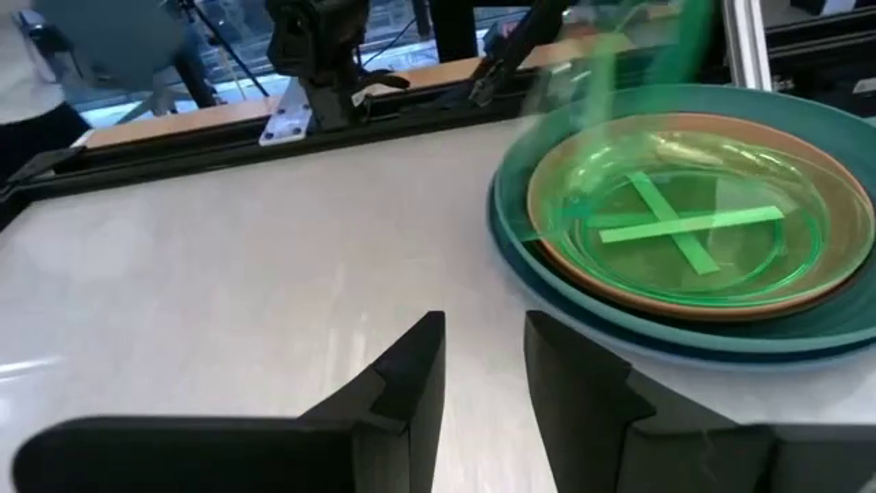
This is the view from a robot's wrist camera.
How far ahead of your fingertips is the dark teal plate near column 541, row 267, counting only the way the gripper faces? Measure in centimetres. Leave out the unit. 13.1
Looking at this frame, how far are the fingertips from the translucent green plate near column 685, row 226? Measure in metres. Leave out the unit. 0.203
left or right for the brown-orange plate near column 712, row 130 right
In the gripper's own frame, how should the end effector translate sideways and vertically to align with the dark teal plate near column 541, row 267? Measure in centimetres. right 4.4, then down 3.7
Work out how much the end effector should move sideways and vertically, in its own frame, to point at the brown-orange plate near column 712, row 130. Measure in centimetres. right 17.6, then up 3.0
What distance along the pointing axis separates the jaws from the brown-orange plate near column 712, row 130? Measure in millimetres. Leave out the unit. 218
